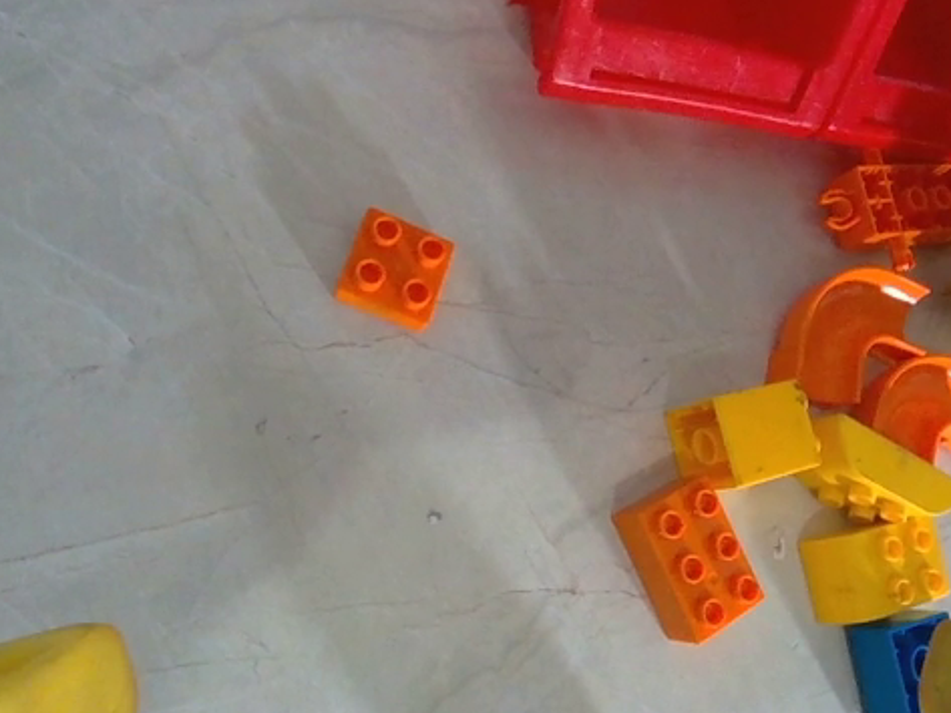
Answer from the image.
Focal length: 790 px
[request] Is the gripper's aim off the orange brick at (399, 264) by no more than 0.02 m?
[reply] No.
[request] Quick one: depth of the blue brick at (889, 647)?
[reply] 0.283 m.
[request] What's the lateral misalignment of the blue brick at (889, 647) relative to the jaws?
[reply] 0.134 m right.
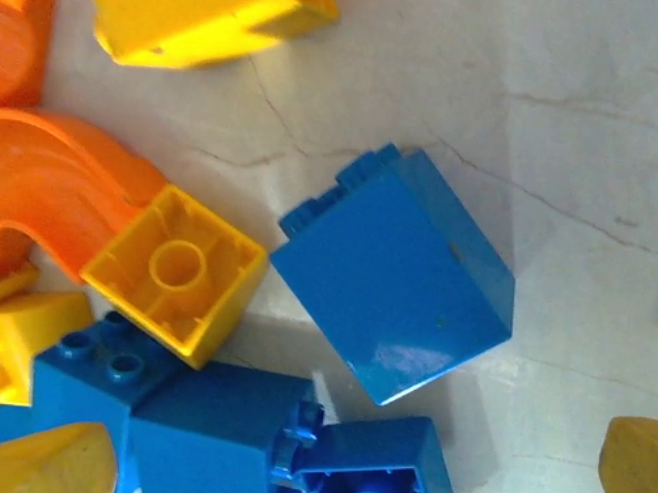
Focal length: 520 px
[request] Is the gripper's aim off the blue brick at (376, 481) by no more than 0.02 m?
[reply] No.
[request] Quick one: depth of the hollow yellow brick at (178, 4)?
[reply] 0.093 m.
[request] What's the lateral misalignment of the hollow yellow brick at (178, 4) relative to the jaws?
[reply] 0.033 m left.
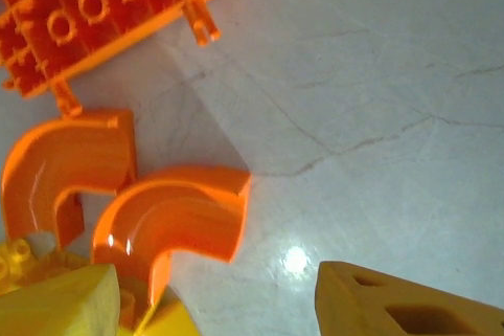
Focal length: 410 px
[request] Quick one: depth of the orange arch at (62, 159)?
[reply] 0.177 m.
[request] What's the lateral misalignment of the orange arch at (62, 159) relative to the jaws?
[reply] 0.066 m left.
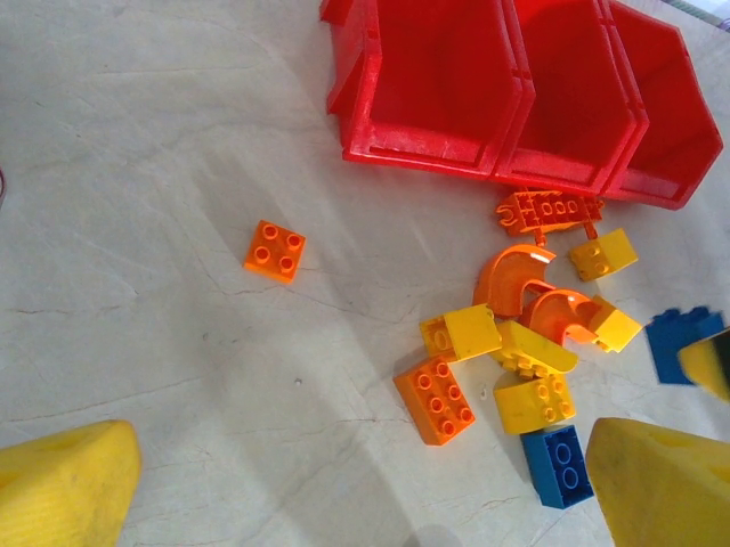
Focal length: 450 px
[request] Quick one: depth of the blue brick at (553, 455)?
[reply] 0.302 m.
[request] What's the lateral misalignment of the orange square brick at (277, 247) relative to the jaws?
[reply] 0.050 m left.
